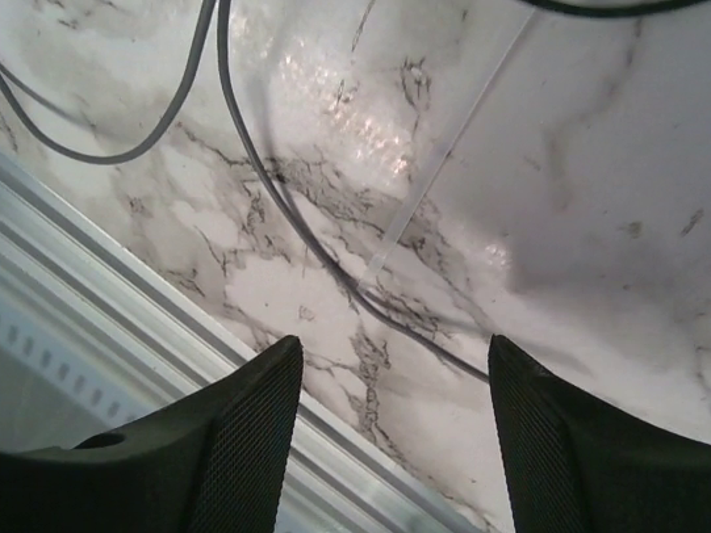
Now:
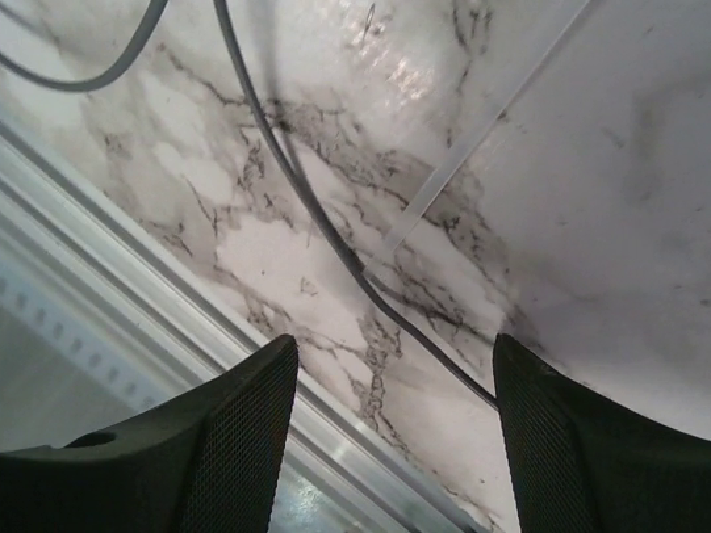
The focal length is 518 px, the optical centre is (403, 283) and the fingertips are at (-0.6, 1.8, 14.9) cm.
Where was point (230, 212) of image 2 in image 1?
[237, 254]
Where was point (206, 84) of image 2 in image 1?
[215, 150]
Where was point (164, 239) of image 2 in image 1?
[180, 284]
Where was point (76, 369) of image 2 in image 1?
[95, 420]
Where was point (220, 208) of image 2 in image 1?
[227, 251]
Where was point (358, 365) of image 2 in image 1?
[353, 380]
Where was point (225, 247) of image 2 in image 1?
[233, 285]
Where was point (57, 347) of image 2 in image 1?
[78, 400]
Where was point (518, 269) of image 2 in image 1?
[476, 277]
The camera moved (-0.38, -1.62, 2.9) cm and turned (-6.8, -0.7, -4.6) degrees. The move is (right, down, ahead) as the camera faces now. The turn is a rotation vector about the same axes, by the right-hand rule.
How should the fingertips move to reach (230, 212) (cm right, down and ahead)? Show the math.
Match in image 1: (237, 254)
Lens distortion: small
With the camera's turn undone = (237, 254) rotated by (6.8, 0.7, 4.6) degrees = (247, 179)
Disparity in y = 179 − 212 = -33 px
Pixels from centre = 179 − 283 = -104 px
Depth = (focal length × move down − pixels from centre × move ahead) / disparity = (518 × (-1.62) − (-104) × 2.9) / (-33) = (-839.16 − (-301.6)) / (-33) = -537.56 / (-33) = 16.3 cm
Right of the camera = (x − centre x) × depth / focal length = (230 − 403) × 16.3 / 518 = -5.4 cm
Down from the camera = (y − centre y) × depth / focal length = (212 − 283) × 16.3 / 518 = -2.2 cm
Offset = (right, down, depth) − fingertips = (-5.4, -2.2, 16.3) − (-0.6, 1.8, 14.9) = (-4.8, -4.0, 1.4) cm
Is that point where the fingertips would close? no
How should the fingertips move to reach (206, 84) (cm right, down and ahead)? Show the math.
Match in image 1: (215, 150)
Lens distortion: small
With the camera's turn undone = (215, 150) rotated by (6.8, 0.7, 4.6) degrees = (229, 68)
Disparity in x = 229 − 206 = 23 px
Pixels from centre = 229 − 403 = -174 px
Depth = (focal length × move right − pixels from centre × move ahead) / disparity = (518 × (-0.38) − (-174) × 2.9) / 23 = (-196.84 − (-504.6)) / 23 = 307.76 / 23 = 13.4 cm
Right of the camera = (x − centre x) × depth / focal length = (206 − 403) × 13.4 / 518 = -5.1 cm
Down from the camera = (y − centre y) × depth / focal length = (84 − 283) × 13.4 / 518 = -5.1 cm
Offset = (right, down, depth) − fingertips = (-5.1, -5.1, 13.4) − (-0.6, 1.8, 14.9) = (-4.5, -6.9, -1.5) cm
Is that point where the fingertips would close? no
